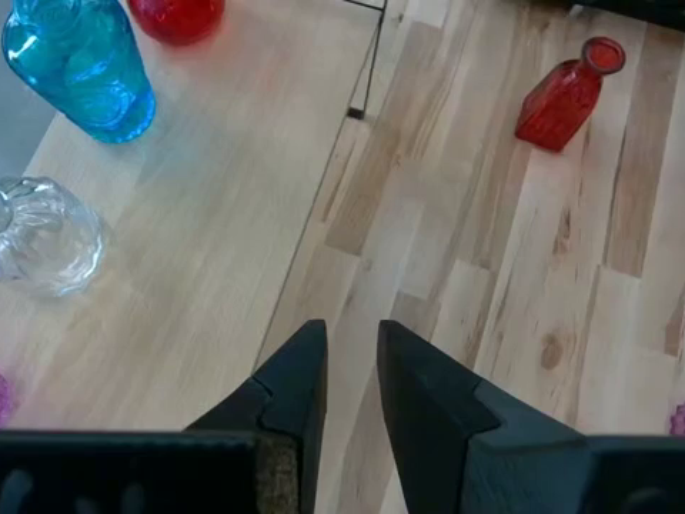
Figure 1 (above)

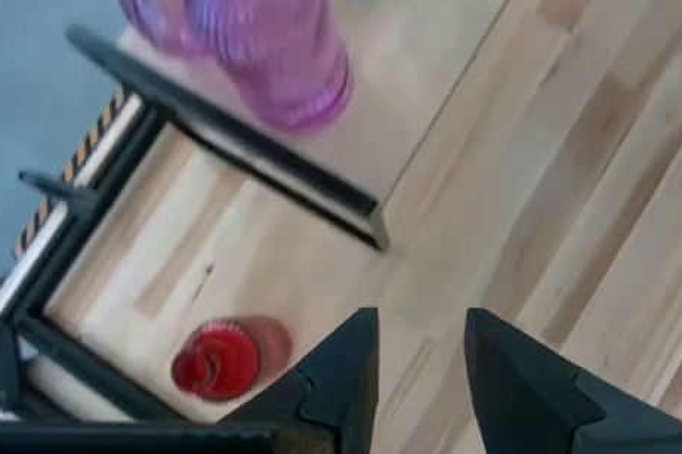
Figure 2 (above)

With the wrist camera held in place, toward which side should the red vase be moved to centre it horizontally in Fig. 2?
right
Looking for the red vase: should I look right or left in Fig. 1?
right
